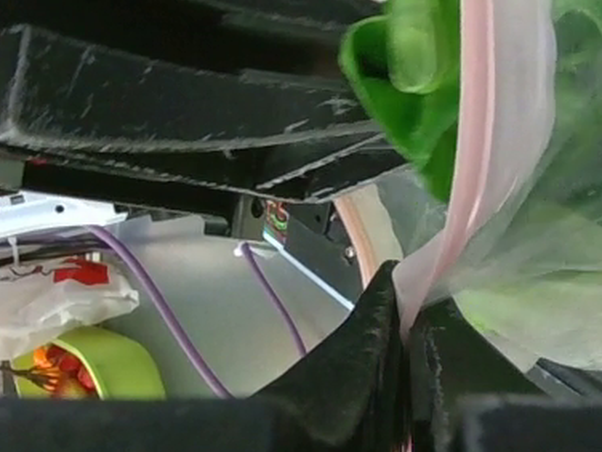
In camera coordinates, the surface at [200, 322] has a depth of 79.3cm.
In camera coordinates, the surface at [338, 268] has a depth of 58.6cm.
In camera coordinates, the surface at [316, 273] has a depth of 61.1cm.
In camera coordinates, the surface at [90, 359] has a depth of 82.8cm.
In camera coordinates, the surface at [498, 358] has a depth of 8.5cm.
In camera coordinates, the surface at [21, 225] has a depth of 51.3cm.
